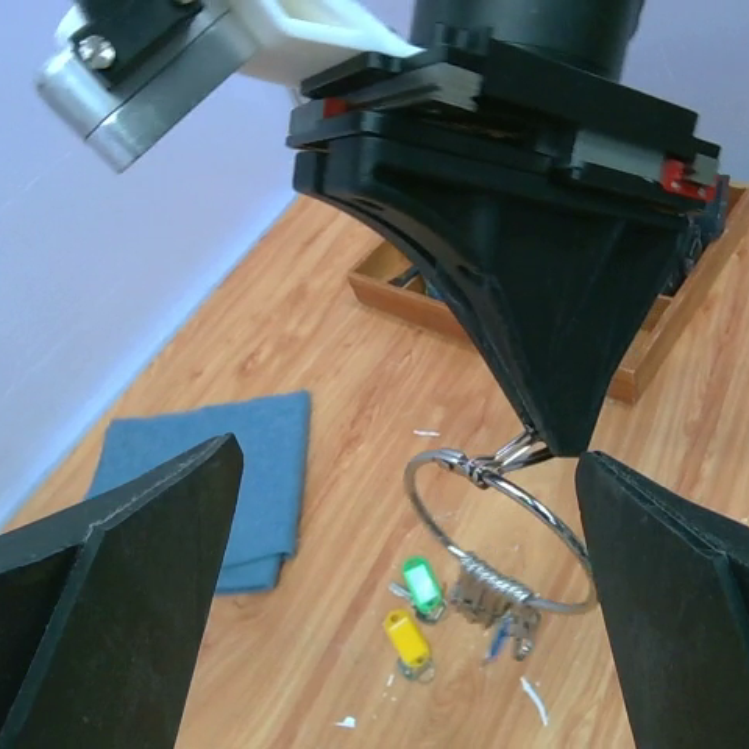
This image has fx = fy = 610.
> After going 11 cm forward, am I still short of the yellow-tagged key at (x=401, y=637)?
no
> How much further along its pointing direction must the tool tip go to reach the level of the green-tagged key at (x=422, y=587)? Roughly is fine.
10 cm along the approach axis.
